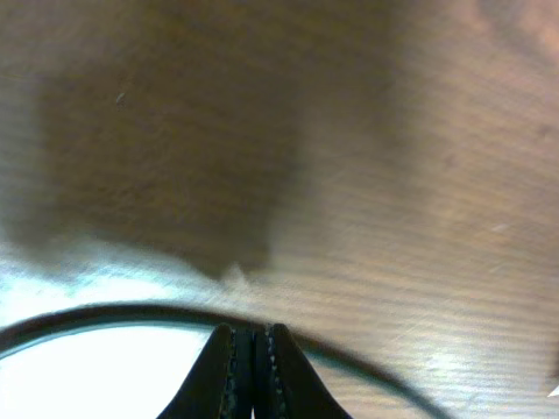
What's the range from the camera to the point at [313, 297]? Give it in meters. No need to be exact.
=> About 0.12 meters.
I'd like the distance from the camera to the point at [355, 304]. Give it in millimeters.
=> About 132 millimeters.
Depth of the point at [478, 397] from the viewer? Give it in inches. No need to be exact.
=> About 7 inches.
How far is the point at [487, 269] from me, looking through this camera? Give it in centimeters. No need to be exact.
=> About 15 centimeters.
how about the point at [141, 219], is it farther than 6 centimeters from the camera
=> Yes.
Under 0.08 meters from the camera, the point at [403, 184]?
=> No.
